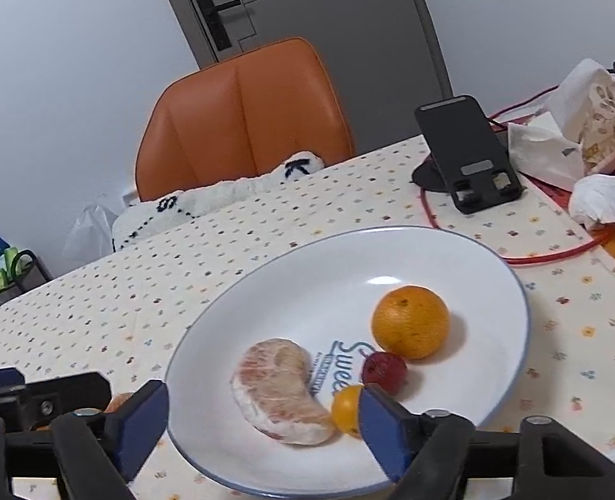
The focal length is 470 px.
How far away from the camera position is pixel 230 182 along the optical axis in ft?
2.75

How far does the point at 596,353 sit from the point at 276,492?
0.18 m

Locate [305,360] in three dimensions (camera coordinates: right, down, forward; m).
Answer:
(-0.001, 0.066, 0.277)

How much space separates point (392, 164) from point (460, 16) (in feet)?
3.80

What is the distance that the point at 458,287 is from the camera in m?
0.27

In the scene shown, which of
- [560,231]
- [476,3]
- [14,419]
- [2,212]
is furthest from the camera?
[2,212]

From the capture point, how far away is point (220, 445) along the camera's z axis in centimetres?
22.3

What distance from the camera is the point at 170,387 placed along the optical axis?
0.825 feet

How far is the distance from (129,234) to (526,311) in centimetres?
80.2

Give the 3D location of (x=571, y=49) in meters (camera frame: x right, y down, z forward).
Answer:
(0.610, -0.461, 0.880)

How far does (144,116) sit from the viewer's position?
166.5cm

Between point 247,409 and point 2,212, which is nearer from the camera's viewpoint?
point 247,409

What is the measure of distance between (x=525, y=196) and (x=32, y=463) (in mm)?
391

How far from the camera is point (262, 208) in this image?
0.54 m

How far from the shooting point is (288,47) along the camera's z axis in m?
0.79

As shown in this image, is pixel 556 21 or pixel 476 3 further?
pixel 476 3

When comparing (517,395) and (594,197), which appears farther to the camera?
(594,197)

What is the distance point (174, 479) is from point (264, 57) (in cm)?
76.5

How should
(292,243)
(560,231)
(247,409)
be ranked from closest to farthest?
(247,409) < (560,231) < (292,243)

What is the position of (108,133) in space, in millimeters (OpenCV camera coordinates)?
(-761, -462, 1669)

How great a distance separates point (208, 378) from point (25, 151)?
5.924 feet

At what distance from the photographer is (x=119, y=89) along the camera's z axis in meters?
1.60

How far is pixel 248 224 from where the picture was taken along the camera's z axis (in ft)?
1.68
